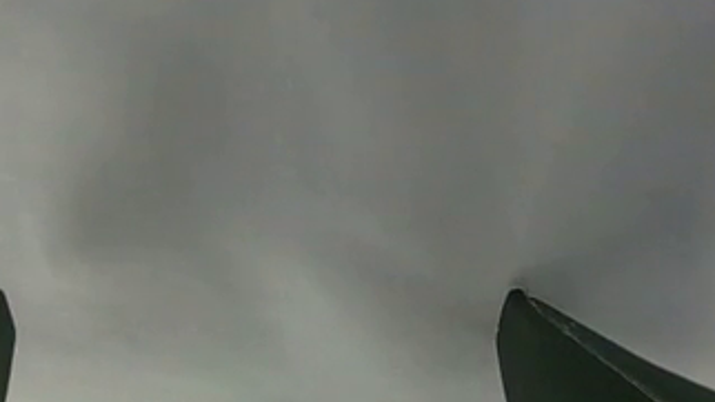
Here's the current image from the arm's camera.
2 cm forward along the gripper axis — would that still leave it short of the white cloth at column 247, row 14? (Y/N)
Y
